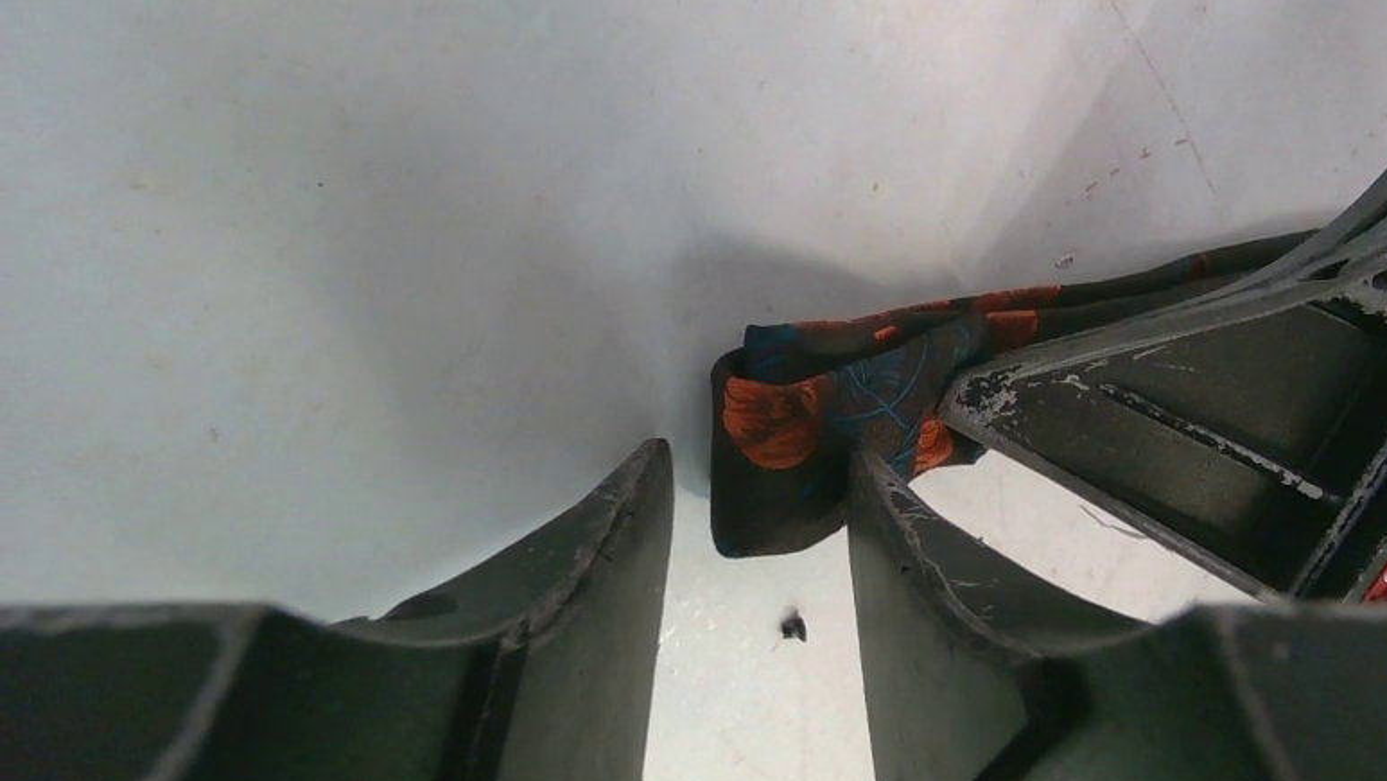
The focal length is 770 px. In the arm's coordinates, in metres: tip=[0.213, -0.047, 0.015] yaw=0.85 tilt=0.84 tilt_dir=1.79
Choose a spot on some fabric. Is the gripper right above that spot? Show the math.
Fabric: at (831, 383)
Where the gripper would land: (753, 466)
Offset right in the picture ≈ 0.011 m
Offset up in the picture ≈ 0.016 m
Picture right, in the arm's axes = (cos(yaw), sin(yaw)) = (cos(0.85), sin(0.85)) = (0.660, 0.751)
Picture up, in the arm's axes = (-sin(yaw), cos(yaw)) = (-0.751, 0.660)
Move = offset right × picture right + offset up × picture up = 0.011 × (0.660, 0.751) + 0.016 × (-0.751, 0.660) = (-0.005, 0.019) m
Goal = tip + move = (0.213, -0.047) + (-0.005, 0.019) = (0.208, -0.028) m
Length of the move = √((-0.005)² + 0.019²) = 0.01965 m
Lined up (within 0.02 m)? 0.01965 < 0.02, so yes
